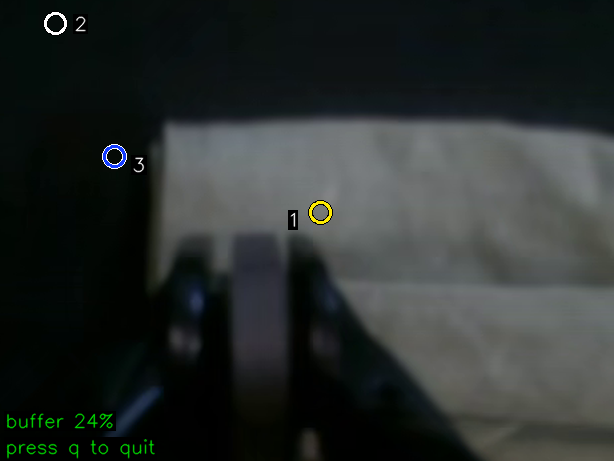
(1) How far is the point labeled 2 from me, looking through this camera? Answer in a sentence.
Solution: Measured from the camera, the point labeled 2 is 0.183 m away.
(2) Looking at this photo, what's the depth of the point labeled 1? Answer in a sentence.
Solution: The distance between the lens and the point labeled 1 is 0.177 m.
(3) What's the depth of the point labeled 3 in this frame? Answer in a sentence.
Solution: The camera is separated from the point labeled 3 by 0.179 m.
